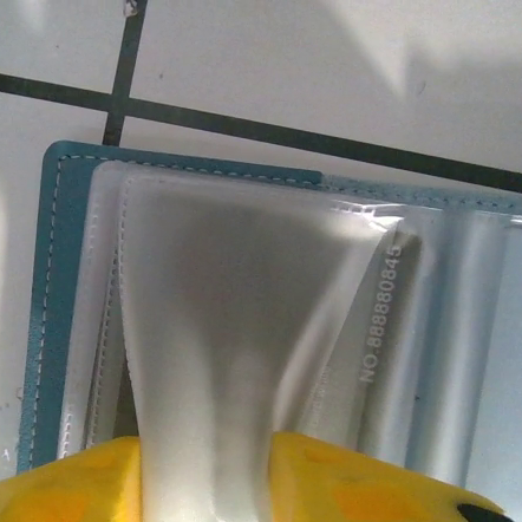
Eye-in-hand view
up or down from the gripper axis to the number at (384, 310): up
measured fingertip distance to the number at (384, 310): 4.7 centimetres
